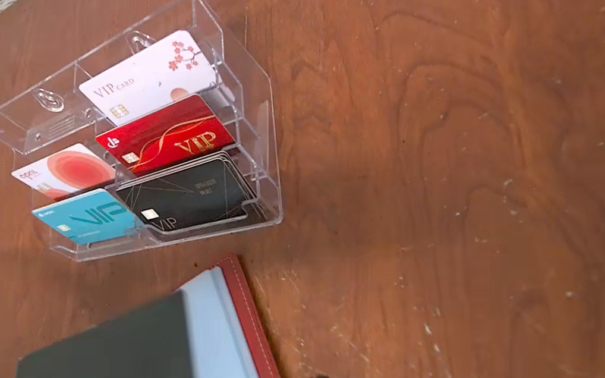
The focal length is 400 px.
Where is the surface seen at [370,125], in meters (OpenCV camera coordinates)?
(0.037, -0.036, 0.263)

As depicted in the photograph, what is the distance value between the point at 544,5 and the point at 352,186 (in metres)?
0.127

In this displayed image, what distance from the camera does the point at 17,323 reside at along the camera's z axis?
331 millimetres

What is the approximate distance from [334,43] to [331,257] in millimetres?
136

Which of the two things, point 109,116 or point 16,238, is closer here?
point 109,116

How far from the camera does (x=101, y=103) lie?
0.240 meters

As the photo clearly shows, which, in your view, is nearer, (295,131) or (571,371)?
(571,371)

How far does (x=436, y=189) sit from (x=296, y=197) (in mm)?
76

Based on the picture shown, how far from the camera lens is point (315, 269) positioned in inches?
9.79

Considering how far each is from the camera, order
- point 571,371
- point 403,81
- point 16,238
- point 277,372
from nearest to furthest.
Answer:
1. point 571,371
2. point 277,372
3. point 403,81
4. point 16,238

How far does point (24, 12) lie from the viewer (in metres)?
0.506

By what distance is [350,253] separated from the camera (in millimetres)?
245

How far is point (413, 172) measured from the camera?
0.808 feet

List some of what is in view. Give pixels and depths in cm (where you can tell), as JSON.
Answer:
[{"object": "clear acrylic tray", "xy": [263, 170]}, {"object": "red card holder", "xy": [263, 355], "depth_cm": 23.5}]

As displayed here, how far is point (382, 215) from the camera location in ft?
0.805

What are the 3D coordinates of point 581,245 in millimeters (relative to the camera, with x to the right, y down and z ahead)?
(112, 22, 215)

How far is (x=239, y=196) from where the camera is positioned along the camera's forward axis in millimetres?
249
